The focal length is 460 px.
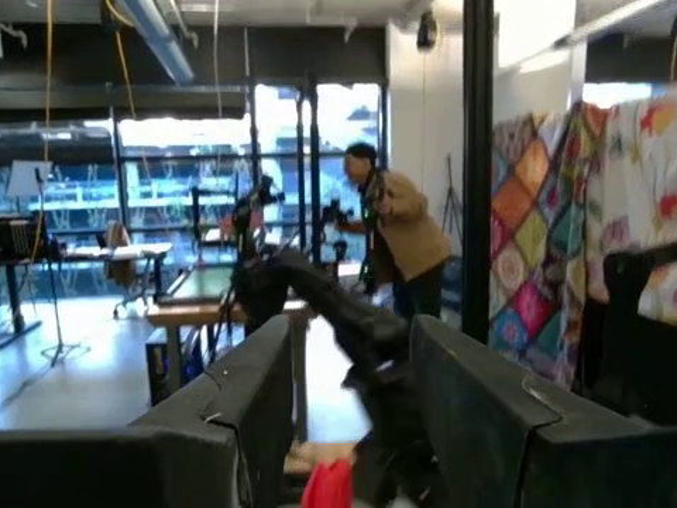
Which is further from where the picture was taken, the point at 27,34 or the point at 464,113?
the point at 27,34

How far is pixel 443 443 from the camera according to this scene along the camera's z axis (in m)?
0.087

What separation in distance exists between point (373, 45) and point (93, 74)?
3124mm

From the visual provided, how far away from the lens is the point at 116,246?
450.2 cm

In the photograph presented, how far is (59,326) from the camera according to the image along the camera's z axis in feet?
13.484

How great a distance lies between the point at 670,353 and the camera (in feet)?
7.723

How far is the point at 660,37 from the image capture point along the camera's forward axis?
512.4cm

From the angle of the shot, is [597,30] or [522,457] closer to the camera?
[522,457]

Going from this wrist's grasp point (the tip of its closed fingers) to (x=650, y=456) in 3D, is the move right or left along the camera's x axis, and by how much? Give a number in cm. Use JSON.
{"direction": "right", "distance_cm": 2.4}

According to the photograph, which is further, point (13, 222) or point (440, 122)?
point (440, 122)

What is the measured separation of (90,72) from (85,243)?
6.001ft

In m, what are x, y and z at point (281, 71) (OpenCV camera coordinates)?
(-0.659, -2.080, 5.181)

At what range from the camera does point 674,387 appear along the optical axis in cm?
237.5

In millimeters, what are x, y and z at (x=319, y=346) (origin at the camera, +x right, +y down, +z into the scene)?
(-167, 777, 3833)

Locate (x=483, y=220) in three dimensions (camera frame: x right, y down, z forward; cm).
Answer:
(22.6, -5.2, 73.4)

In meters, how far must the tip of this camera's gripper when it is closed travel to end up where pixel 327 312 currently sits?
0.468

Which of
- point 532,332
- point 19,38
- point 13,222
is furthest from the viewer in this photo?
point 19,38

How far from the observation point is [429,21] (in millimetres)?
4938

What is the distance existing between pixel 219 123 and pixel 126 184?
122.7 cm

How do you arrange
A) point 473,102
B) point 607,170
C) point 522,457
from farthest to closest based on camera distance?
1. point 607,170
2. point 473,102
3. point 522,457

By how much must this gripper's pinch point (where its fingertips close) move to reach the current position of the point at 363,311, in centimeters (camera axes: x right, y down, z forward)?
(2.5, 4.8, 43.8)

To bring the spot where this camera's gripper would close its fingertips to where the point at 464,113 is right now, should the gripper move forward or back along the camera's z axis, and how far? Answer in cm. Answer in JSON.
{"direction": "forward", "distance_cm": 61.0}

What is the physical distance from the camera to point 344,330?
544mm

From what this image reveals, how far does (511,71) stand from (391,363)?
4195 millimetres

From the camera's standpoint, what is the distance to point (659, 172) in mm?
2245

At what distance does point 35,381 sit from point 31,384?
5.3cm

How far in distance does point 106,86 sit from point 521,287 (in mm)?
4532
